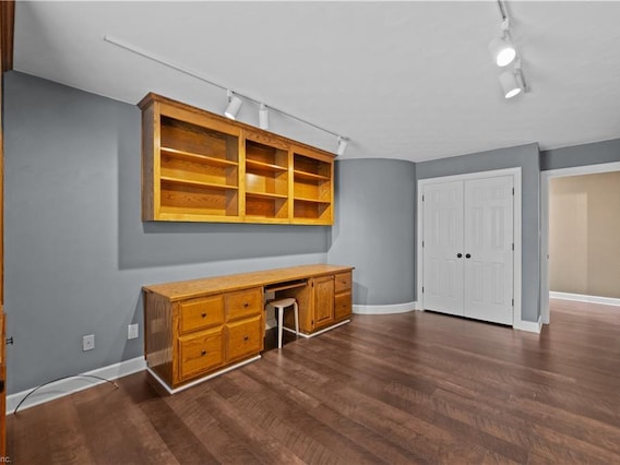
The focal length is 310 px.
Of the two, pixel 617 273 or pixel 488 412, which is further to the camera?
pixel 617 273

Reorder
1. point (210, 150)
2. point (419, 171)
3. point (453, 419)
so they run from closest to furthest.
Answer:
1. point (453, 419)
2. point (210, 150)
3. point (419, 171)

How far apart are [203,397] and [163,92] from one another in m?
2.44

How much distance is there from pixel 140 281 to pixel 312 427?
1951 mm

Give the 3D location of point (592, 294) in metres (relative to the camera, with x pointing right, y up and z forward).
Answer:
(4.96, -1.08, 5.18)

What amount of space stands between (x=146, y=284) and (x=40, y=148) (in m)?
1.31

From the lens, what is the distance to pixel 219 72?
2.20m

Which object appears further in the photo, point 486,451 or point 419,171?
point 419,171

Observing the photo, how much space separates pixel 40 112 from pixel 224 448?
266 centimetres

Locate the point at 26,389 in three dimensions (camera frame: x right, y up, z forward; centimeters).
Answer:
(-204, -113, 229)

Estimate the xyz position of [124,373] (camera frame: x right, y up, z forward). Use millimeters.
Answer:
(-1606, -1231, 2733)

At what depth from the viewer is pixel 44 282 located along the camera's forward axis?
2365 millimetres

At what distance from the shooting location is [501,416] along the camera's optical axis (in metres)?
2.04

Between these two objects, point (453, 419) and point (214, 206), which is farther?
point (214, 206)

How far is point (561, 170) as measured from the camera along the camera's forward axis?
388 cm

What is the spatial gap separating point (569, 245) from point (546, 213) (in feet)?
7.03

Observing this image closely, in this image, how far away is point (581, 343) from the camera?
331 cm

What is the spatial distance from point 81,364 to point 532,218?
4985 millimetres

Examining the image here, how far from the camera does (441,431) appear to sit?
1.90 m

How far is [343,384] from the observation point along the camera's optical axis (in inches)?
99.1

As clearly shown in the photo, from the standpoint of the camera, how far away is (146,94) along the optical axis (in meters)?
2.60

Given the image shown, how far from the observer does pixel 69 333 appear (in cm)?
247

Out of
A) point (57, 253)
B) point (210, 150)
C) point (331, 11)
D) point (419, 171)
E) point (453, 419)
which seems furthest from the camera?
point (419, 171)
